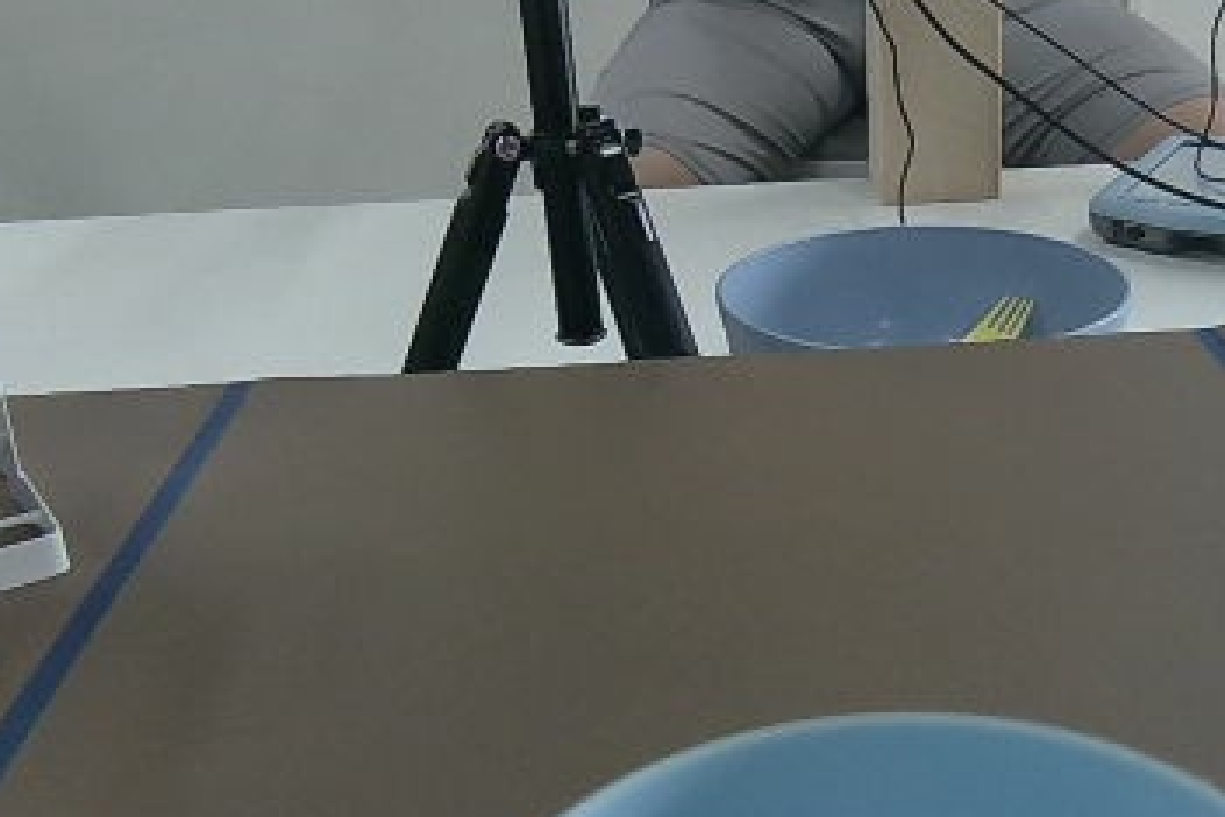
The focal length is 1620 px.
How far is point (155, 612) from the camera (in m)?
0.49
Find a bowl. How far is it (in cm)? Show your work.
Location: (870, 288)
Edge pixels: (721, 297), (1118, 272)
Size in pixels = √((1118 − 721)² + (297 − 272)²) = 398 px
Physical size ≈ 19.2 cm
Distance from the camera = focal length × physical size / size in pixels = 1620 × 19.2 / 398 = 78.2 cm
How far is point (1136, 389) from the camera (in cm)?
62.3
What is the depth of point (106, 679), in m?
0.45
